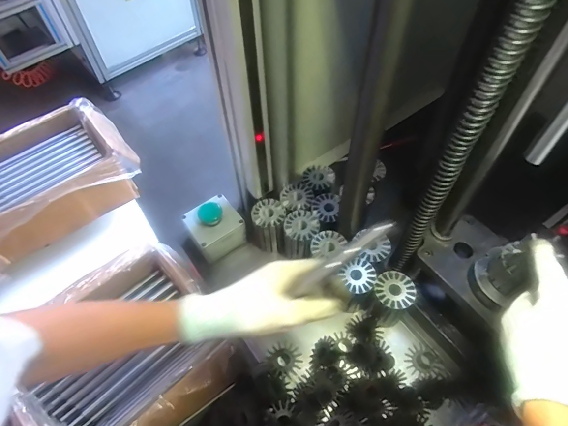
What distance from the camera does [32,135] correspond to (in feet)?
2.783

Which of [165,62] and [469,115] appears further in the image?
[165,62]

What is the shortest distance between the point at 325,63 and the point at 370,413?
50.2 centimetres

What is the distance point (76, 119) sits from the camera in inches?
33.07

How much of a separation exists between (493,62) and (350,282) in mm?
323

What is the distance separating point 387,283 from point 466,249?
0.112 metres

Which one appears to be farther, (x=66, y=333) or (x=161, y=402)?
(x=161, y=402)

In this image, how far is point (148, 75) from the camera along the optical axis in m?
2.395

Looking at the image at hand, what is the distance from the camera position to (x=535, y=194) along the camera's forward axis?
81.5 cm

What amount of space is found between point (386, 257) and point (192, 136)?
5.371 feet

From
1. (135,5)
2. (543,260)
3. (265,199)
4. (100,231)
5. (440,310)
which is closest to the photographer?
(543,260)

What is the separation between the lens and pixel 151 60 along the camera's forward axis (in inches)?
92.63

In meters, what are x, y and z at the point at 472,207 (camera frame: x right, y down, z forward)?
(0.414, -0.012, 0.865)

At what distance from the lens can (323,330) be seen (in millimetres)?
574

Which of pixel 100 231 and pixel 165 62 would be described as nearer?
pixel 100 231

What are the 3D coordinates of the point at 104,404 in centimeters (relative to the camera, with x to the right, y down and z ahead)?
(-28.1, 30.0, 59.4)

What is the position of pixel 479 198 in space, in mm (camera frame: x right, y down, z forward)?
(421, -30, 849)

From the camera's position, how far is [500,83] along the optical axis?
0.311 meters

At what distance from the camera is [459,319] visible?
0.535m

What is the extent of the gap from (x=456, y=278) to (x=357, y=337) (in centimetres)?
15.8

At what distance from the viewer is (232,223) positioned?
615mm

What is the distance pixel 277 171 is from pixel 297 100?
0.143m

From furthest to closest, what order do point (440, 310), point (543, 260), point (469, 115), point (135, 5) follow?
point (135, 5) → point (440, 310) → point (543, 260) → point (469, 115)
